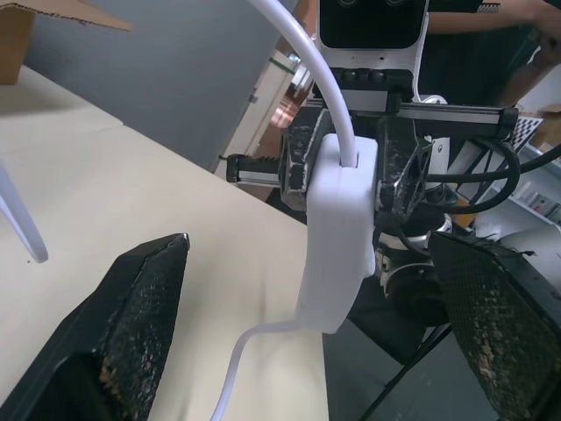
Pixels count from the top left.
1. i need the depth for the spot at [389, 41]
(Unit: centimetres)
Its depth is about 14.5 centimeters.
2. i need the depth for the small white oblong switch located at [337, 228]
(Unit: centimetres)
Its depth is about 8.5 centimeters.
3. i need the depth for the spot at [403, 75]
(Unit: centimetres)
Its depth is about 13.7 centimeters.
